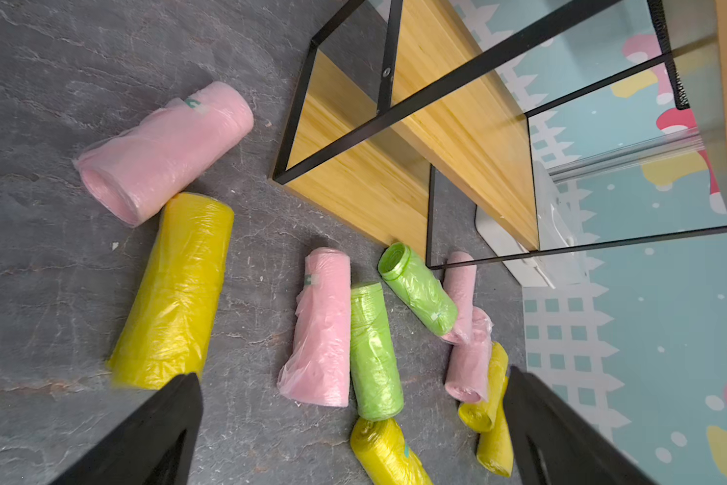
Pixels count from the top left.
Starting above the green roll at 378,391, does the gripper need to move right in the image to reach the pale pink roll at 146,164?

No.

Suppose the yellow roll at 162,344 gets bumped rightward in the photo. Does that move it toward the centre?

Yes.

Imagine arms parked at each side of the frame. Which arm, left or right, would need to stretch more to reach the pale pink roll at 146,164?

Right.

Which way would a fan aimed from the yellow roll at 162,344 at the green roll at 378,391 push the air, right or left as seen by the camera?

Right.

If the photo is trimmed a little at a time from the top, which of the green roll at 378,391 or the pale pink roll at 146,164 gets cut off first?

The pale pink roll.

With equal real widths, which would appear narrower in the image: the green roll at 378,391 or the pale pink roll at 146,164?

The green roll.

